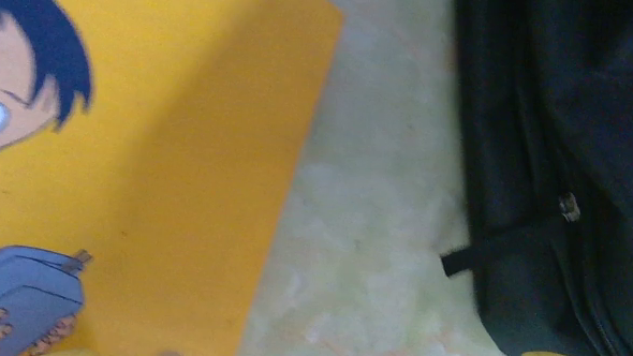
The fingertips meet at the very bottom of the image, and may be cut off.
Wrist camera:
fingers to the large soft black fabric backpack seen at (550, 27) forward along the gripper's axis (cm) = 7.9
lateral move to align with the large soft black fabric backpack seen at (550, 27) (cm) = 7.7 right
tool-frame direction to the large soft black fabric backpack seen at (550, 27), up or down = up
